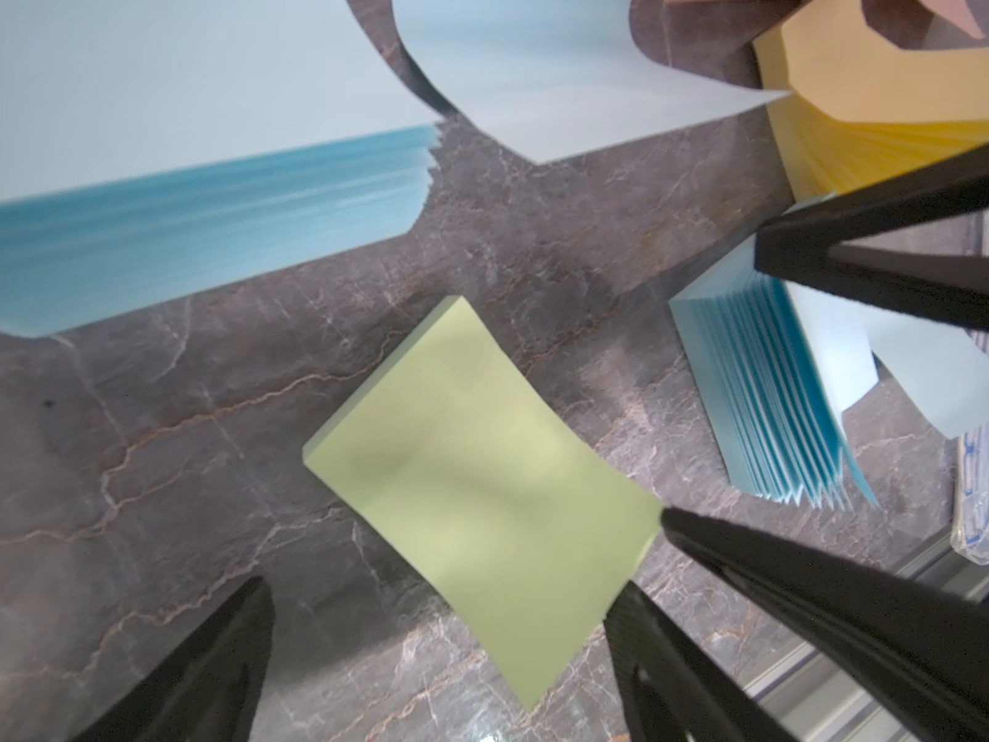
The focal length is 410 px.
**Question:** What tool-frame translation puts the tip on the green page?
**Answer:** 0.0cm to the right; 2.0cm up; 1.3cm forward

